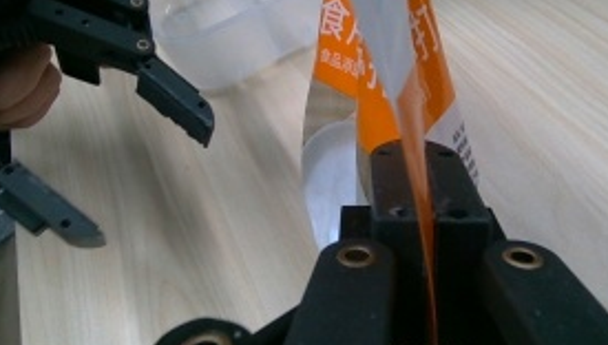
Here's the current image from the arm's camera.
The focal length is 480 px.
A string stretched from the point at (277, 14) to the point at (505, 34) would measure 147mm.
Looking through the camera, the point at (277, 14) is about 293mm away.
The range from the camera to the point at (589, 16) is 287mm.
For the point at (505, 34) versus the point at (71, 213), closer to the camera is the point at (71, 213).
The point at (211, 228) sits 259mm from the camera.
